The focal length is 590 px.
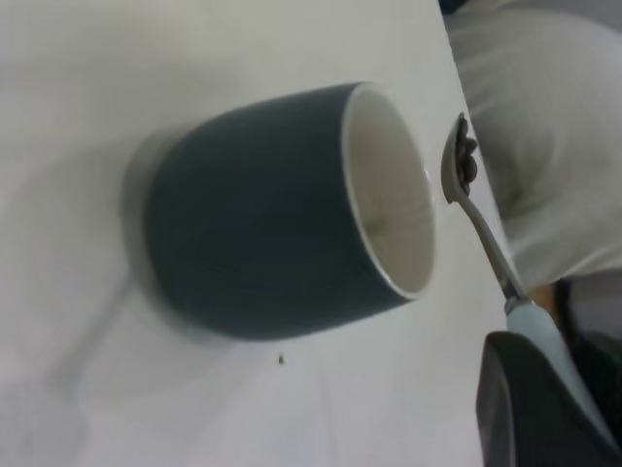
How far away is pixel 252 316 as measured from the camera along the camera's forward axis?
227 millimetres

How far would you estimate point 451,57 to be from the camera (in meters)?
0.712

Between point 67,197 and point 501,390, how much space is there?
161 mm

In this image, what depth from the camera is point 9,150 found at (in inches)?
7.56

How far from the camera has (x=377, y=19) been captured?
20.47 inches

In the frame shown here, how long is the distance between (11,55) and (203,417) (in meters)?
0.150

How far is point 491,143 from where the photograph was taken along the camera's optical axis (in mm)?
834

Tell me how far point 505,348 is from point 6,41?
183 millimetres

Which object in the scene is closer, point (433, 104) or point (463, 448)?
point (463, 448)

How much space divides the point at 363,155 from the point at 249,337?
0.088 metres

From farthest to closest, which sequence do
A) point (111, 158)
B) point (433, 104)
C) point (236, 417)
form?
point (433, 104)
point (236, 417)
point (111, 158)

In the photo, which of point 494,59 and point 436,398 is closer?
point 436,398

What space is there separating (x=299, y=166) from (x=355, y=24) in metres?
0.313

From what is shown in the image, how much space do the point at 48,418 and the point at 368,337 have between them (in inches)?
8.94

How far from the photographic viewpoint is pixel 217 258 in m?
0.220

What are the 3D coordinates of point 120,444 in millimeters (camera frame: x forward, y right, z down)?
(206, -68, 70)

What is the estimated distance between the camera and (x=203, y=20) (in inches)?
11.66

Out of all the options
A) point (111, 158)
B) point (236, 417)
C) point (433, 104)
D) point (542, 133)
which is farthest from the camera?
point (542, 133)

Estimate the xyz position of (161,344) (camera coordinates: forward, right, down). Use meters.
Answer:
(0.231, -0.060, 0.040)

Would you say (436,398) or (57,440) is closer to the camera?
(57,440)

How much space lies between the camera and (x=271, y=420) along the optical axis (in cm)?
27.9

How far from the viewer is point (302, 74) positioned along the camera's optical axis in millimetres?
376

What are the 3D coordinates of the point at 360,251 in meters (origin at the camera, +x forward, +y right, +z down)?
(0.194, 0.014, 0.004)
